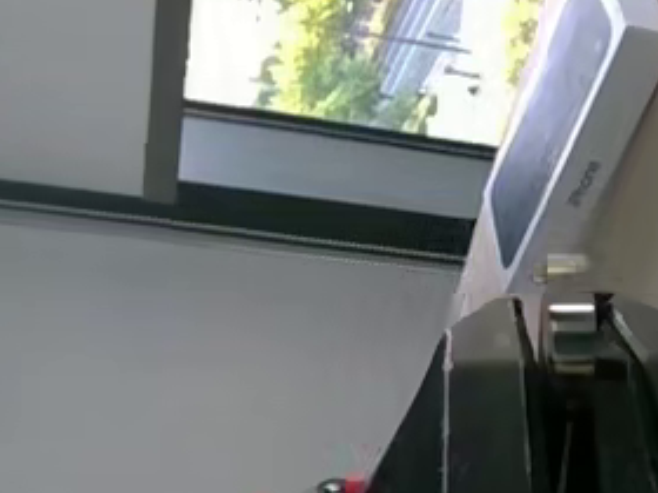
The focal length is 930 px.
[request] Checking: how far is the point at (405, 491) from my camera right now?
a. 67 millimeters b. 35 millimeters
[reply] a
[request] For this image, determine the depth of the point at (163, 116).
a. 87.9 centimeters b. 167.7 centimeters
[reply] a
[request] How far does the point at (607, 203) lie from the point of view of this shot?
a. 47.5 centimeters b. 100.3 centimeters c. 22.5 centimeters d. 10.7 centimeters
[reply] a
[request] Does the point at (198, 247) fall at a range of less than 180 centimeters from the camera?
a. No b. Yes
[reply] b
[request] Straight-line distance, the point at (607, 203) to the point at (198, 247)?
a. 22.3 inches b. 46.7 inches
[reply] a
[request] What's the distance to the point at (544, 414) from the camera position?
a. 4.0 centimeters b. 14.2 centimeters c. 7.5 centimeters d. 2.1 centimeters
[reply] c
